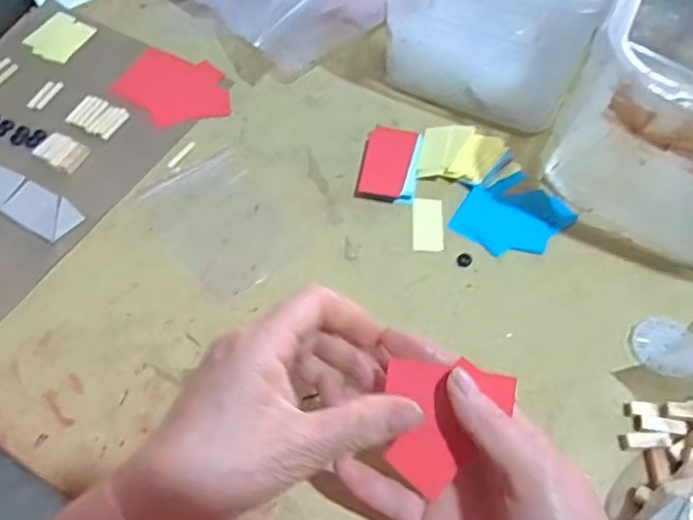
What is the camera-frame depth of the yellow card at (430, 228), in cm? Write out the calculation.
Edges: (428, 198), (428, 252)
True size parallel to the image plane ≈ 3.8 cm
Size in pixels = 252 - 198 = 54 px
Focal length ≈ 580 px
Depth = focal length * true size / size in pixels = 580 * 3.8 / 54 = 40.8 cm
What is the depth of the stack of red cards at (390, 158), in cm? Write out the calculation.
Edges: (394, 127), (378, 199)
True size parallel to the image plane ≈ 5.6 cm
Size in pixels = sqrt((394 - 378)^2 + (199 - 127)^2) = 74 px
Depth = focal length * true size / size in pixels = 580 * 5.6 / 74 = 43.9 cm
